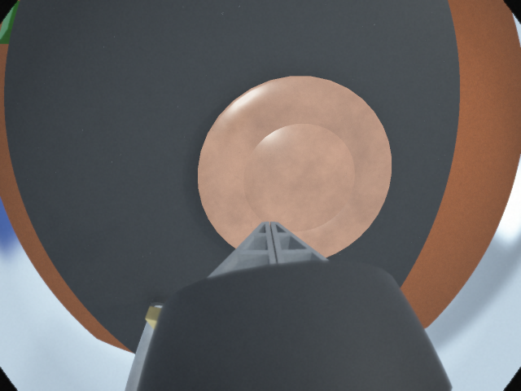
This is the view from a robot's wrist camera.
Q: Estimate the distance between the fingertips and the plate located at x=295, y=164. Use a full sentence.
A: Right now, the plate located at x=295, y=164 is 145 mm from the gripper tips.
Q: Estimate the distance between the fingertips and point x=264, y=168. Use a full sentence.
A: Right now, point x=264, y=168 is 138 mm from the gripper tips.
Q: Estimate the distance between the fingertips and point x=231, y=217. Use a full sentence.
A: Right now, point x=231, y=217 is 154 mm from the gripper tips.
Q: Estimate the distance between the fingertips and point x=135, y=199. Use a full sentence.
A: Right now, point x=135, y=199 is 245 mm from the gripper tips.
